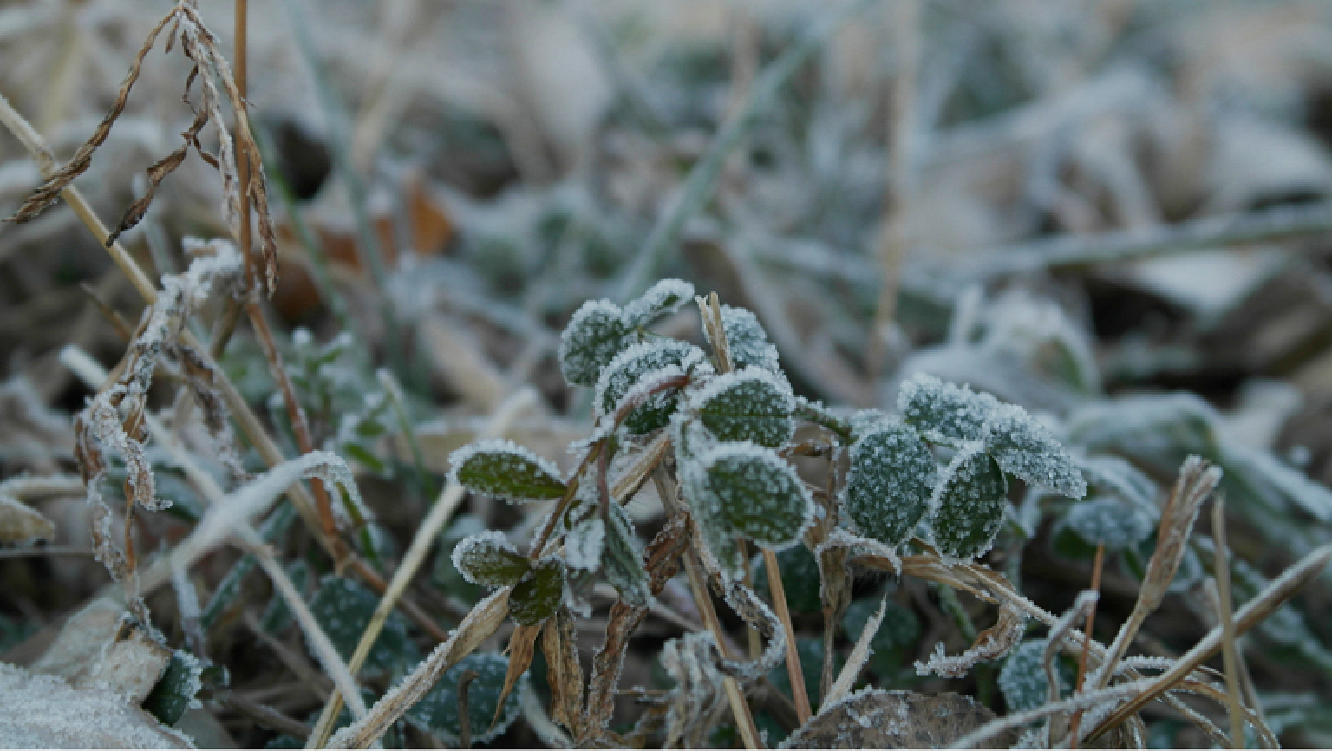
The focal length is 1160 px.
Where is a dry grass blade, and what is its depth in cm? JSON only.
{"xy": [1164, 552], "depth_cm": 10.9}
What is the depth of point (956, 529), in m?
0.114
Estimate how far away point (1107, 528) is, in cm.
14.7
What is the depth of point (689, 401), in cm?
11.2
